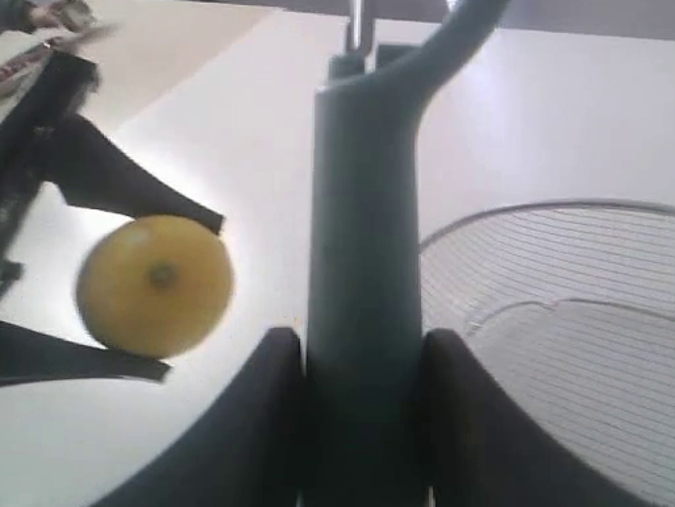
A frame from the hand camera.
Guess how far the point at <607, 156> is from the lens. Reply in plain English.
Seen from the camera, the point at <607, 156> lies at a depth of 546 millimetres.
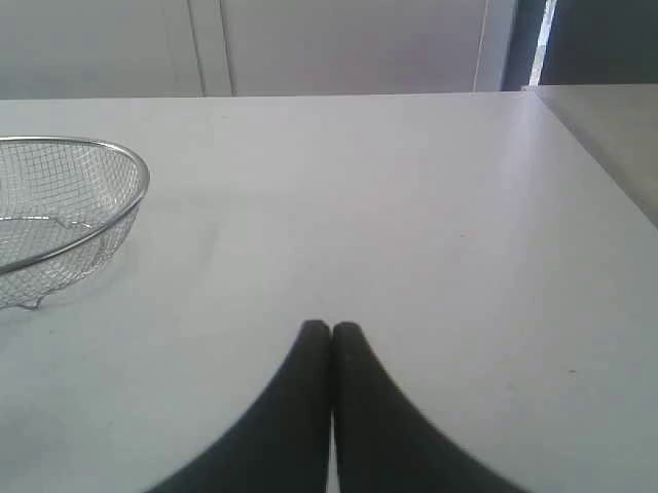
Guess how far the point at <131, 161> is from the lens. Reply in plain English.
Seen from the camera, the point at <131, 161> lies at a depth of 431 millimetres.
